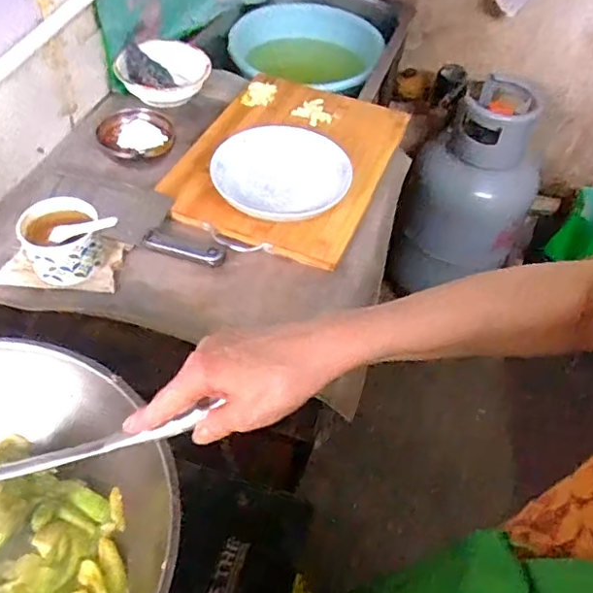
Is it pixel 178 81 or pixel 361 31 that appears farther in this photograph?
pixel 361 31

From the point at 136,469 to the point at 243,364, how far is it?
22.2 cm

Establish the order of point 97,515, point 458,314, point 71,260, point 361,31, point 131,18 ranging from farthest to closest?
point 361,31
point 131,18
point 71,260
point 97,515
point 458,314

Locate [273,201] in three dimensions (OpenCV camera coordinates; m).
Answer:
(-0.031, -0.129, 0.785)

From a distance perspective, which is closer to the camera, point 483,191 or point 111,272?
point 111,272

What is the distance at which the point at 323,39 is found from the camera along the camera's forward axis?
4.199ft

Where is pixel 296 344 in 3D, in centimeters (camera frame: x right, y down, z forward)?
(0.0, 3.0, 36.5)

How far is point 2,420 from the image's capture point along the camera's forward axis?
54.1 centimetres

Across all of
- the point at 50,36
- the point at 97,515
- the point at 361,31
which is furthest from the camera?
the point at 361,31

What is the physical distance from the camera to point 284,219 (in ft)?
2.47

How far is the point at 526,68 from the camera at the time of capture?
137.7 centimetres

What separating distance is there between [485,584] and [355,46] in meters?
1.23

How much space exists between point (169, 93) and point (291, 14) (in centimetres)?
48.0

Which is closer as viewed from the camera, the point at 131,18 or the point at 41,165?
the point at 41,165

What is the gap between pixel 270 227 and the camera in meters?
0.78

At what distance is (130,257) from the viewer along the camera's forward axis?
0.75 meters

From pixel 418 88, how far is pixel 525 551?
1351 millimetres

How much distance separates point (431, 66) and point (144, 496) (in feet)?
4.17

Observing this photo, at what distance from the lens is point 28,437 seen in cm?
54.6

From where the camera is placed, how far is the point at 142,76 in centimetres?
94.2

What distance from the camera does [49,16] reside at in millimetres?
791

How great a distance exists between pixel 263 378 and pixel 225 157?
506 millimetres

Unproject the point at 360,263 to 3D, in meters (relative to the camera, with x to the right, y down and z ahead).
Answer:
(0.087, -0.045, 0.781)
